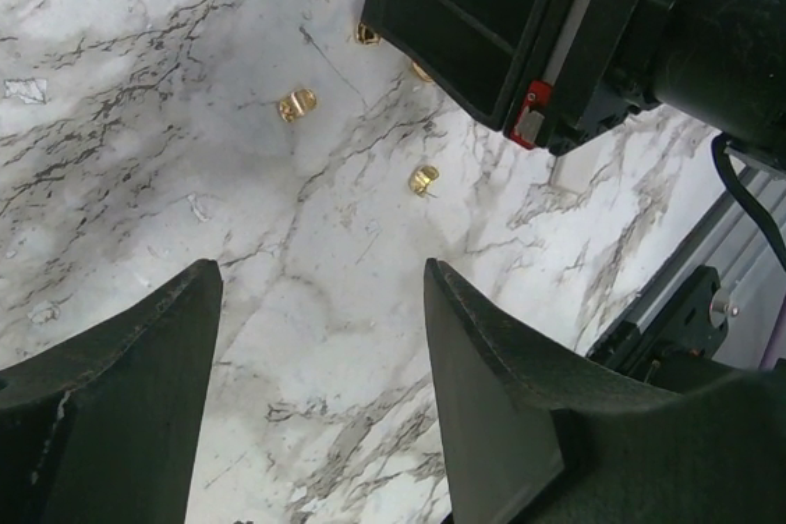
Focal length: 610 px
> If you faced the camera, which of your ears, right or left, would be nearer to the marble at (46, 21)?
right
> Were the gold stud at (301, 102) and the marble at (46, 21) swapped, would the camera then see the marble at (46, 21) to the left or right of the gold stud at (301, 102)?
right
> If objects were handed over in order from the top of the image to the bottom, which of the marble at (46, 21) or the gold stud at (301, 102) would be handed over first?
the marble
